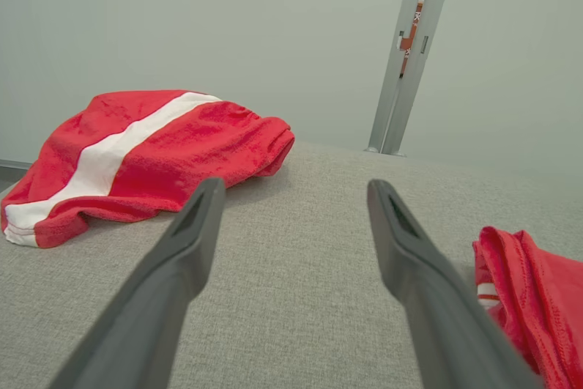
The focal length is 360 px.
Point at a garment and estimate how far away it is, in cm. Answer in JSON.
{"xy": [129, 155], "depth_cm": 30.9}
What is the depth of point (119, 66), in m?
0.80
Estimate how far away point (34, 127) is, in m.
0.89
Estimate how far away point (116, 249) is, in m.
0.28
